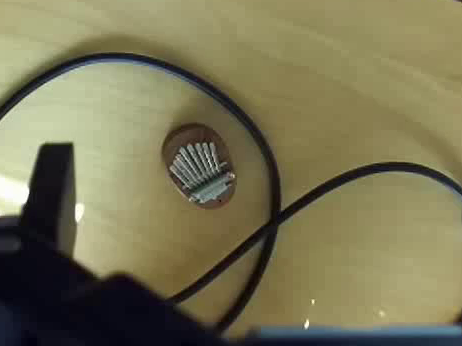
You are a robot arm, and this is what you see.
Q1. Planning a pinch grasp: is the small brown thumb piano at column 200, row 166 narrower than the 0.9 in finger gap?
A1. no

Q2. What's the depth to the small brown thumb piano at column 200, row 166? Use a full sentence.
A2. The range from the camera to the small brown thumb piano at column 200, row 166 is 56.7 cm.

